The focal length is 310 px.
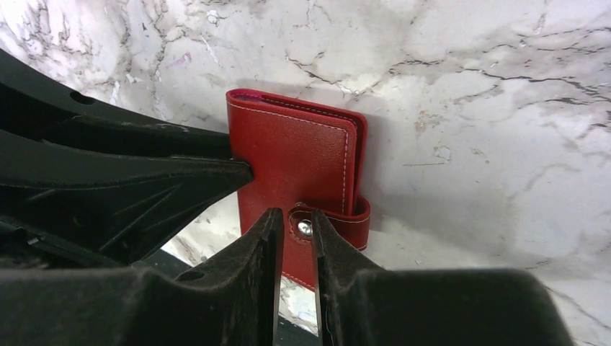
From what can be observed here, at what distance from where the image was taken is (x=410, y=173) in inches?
5.40

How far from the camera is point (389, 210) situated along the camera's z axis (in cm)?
15.1

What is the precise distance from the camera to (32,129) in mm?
128

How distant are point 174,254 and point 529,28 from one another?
318 mm

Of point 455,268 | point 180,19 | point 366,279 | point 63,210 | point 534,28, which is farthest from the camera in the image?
point 180,19

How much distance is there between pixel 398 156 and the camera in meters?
0.137

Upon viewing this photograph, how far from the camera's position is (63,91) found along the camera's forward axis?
0.136 metres

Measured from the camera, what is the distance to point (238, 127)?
161mm

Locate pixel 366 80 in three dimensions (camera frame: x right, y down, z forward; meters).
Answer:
(0.024, -0.039, 0.130)

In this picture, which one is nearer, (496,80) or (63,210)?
(496,80)

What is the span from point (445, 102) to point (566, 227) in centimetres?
6.3

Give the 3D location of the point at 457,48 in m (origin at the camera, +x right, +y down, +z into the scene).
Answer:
(0.052, -0.044, 0.108)

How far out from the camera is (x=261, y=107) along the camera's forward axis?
0.147 metres

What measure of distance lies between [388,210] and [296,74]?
0.257 ft

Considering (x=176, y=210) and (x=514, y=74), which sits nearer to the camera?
(x=514, y=74)

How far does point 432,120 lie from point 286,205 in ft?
0.274

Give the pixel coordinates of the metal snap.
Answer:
[305, 228]

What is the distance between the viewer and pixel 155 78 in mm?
205
